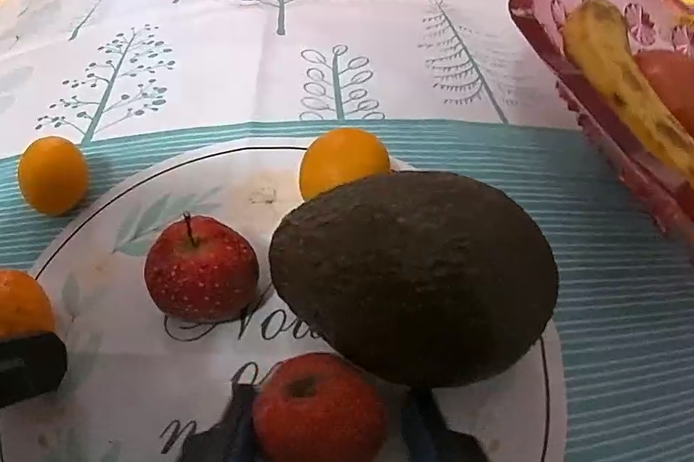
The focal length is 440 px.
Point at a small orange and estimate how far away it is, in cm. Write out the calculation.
Location: (345, 162)
Endpoints: (298, 172), (382, 143)
Span in pixels = sqrt((382 - 298)^2 + (172 - 143)^2) = 89 px
True span ≈ 3.1 cm
Depth = focal length * true span / span in pixels = 440 * 3.1 / 89 = 15.3 cm
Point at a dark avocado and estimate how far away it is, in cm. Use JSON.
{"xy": [414, 278], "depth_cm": 9.3}
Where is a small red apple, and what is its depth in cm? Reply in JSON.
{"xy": [320, 420], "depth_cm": 9.7}
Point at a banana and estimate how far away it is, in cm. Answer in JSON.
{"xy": [643, 100], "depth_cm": 11.8}
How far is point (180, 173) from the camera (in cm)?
17.6
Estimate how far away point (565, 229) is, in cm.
16.2
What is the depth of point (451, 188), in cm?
10.0
